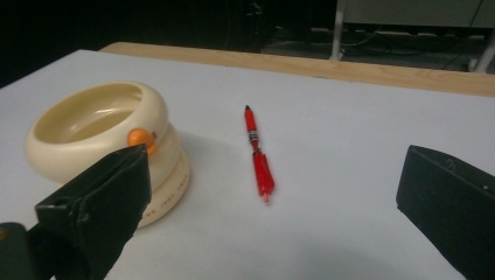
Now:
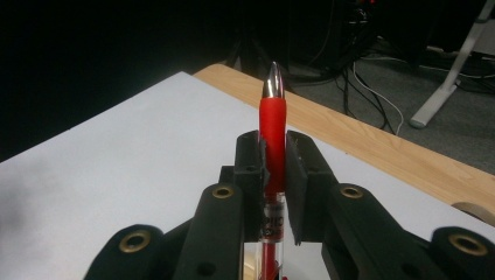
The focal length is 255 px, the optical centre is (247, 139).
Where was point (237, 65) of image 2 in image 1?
hidden
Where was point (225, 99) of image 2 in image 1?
[124, 59]
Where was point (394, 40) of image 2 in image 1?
[287, 25]
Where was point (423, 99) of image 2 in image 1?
hidden
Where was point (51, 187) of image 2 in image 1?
out of view
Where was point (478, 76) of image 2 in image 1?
[356, 44]
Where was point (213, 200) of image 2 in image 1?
on the gripper
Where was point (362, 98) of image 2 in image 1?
hidden
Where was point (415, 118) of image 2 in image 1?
hidden
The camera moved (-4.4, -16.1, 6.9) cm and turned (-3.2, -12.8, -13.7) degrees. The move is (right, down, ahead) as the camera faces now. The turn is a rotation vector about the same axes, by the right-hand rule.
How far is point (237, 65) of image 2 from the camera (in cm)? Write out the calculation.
Same point in image 1: hidden, so can't triangulate
Estimated depth ≈ 164.5 cm
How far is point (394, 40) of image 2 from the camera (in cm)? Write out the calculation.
Same point in image 1: (287, 25)
Lens distortion: small
Without the rotation = (287, 25) rotated by (3.2, 12.8, 13.7) degrees = (381, 19)
Shift in y = 19 − 40 = -21 px
Pixels from centre = 19 − 139 = -120 px
Depth = (focal length × move down − pixels from centre × move ahead) / shift = (255 × (-16.1) − (-120) × 6.9) / (-21) = (-4105.5 − (-828)) / (-21) = -3277.5 / (-21) = 156.1 cm
